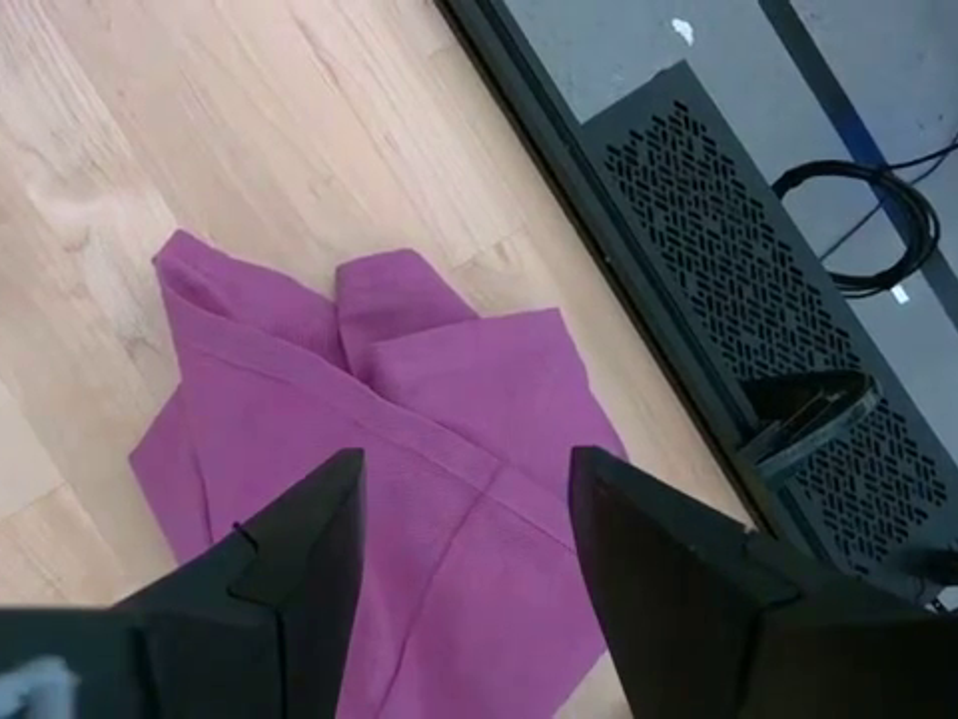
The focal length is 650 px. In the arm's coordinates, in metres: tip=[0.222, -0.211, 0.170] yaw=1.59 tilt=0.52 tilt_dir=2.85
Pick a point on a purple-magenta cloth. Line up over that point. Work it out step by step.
Purple-magenta cloth: pixel (402, 440)
Where the gripper would land: (359, 461)
Error right in the image ≈ 0.012 m
Error up in the image ≈ 0.009 m
Image right, in the arm's axes = (cos(yaw), sin(yaw)) = (cos(1.59), sin(1.59)) = (-0.019, 1.000)
Image up, in the arm's axes = (-sin(yaw), cos(yaw)) = (-1.000, -0.019)
Move = error right × image right + error up × image up = 0.012 × (-0.019, 1.000) + 0.009 × (-1.000, -0.019) = (-0.009, 0.012) m
Goal = tip + move = (0.222, -0.211) + (-0.009, 0.012) = (0.213, -0.199) m
Length of the move = √((-0.009)² + 0.012²) = 0.015 m
Lined up to begin with (within 0.02 m)? 0.015 < 0.02, so yes
